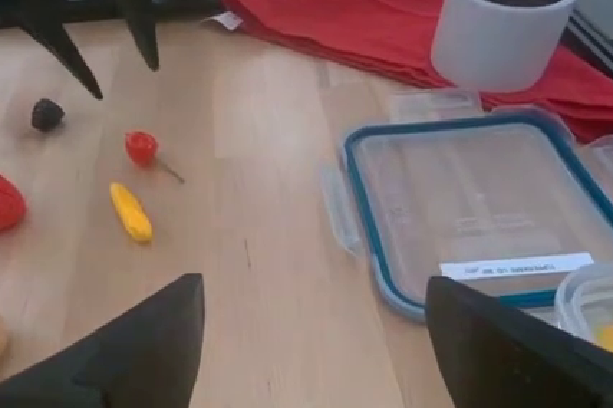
The forward offset of the blue-rimmed lid from the gripper's fingertips along the gripper's pointing direction is 20.6 cm.
The blue-rimmed lid lies to the gripper's right.
